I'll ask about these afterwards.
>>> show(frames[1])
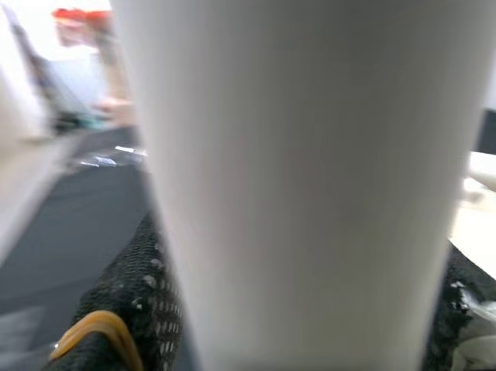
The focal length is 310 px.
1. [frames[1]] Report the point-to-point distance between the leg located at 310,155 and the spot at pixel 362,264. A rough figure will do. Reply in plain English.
A string stretched from the leg located at 310,155 to the spot at pixel 362,264 would measure 1 inch.
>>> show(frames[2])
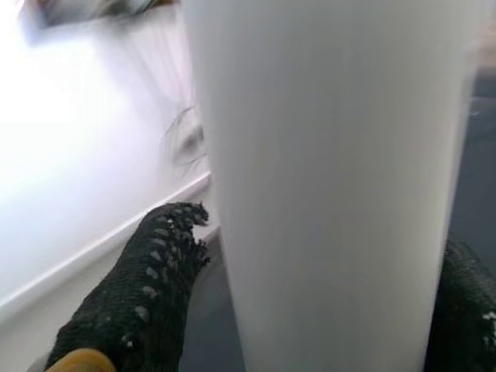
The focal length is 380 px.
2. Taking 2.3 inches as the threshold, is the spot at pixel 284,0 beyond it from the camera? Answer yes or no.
no
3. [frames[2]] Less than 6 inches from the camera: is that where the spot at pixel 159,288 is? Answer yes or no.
yes
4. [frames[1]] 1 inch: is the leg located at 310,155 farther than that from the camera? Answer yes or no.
yes
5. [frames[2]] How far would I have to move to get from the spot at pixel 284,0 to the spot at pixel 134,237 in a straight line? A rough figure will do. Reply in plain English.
From the spot at pixel 284,0 to the spot at pixel 134,237 it is 2 inches.
